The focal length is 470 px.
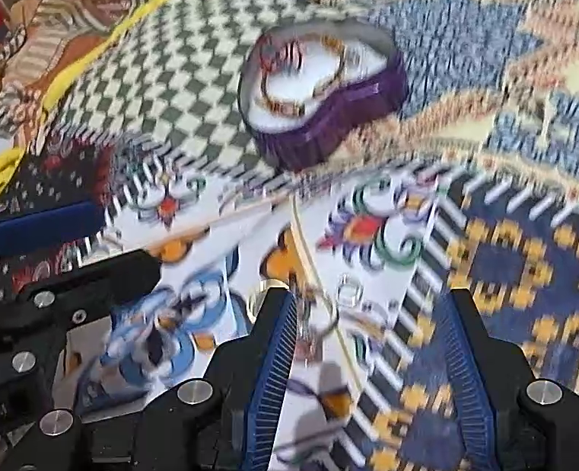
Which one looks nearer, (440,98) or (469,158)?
(469,158)

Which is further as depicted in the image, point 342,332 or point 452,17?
point 452,17

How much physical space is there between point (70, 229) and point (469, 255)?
166 millimetres

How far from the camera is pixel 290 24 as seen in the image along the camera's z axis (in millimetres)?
291

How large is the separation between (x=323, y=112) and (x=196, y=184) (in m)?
0.09

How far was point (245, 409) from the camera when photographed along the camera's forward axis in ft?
0.27

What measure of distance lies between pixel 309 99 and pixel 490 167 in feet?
0.39

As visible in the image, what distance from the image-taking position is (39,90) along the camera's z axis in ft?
2.19

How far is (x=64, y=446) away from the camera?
6.9cm

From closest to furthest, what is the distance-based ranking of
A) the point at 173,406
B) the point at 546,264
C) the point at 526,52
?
the point at 173,406 → the point at 546,264 → the point at 526,52

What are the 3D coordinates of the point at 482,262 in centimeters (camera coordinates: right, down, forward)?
(7.4, 1.1, 17.0)

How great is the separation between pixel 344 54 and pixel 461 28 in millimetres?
82

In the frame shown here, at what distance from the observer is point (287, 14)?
1.216ft

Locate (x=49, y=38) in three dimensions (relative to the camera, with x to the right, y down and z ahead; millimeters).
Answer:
(-480, -359, 770)

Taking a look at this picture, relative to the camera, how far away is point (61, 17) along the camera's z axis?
0.82 m

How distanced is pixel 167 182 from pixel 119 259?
13.8 centimetres

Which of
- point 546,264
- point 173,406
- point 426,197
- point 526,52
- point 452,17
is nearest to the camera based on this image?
point 173,406

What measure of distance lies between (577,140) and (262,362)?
0.18m

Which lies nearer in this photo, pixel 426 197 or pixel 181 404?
pixel 181 404

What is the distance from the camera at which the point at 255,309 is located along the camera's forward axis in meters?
0.19

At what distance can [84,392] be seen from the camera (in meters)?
0.18

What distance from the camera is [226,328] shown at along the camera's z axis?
0.605 feet

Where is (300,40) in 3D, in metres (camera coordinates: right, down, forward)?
(0.004, -0.125, 0.287)
